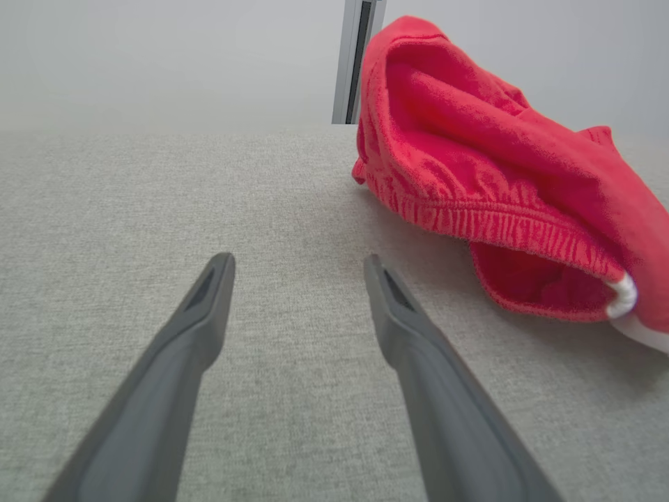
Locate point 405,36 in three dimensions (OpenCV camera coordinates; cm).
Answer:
(2.9, -8.8, 13.8)

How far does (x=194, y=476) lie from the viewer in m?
0.121

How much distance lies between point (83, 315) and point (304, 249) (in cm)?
12.1

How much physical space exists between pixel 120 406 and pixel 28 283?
16.8 centimetres

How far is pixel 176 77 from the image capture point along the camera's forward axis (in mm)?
583

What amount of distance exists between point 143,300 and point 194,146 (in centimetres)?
19.4

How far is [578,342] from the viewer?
18.3 cm

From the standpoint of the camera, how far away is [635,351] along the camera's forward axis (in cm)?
18.3

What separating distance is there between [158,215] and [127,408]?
0.619 ft

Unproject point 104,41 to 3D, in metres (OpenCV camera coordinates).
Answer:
(-0.382, -0.350, 0.522)

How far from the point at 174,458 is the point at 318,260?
14.5 centimetres

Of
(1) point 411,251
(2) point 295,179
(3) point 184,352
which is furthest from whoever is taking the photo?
(2) point 295,179

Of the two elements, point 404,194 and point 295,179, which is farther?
point 295,179

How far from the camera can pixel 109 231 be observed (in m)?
0.206

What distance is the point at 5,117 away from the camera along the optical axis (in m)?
0.558

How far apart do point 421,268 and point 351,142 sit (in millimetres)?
176

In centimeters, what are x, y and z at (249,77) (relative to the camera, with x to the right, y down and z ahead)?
(-15.8, -32.1, 61.2)

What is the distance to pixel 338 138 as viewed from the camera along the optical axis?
341mm

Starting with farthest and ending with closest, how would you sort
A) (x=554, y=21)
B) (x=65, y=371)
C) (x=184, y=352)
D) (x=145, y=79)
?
(x=554, y=21) → (x=145, y=79) → (x=65, y=371) → (x=184, y=352)

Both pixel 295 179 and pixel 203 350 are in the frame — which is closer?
pixel 203 350

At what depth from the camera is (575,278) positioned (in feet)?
0.539

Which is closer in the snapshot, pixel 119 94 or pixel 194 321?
pixel 194 321

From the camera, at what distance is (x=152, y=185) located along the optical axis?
25.0cm
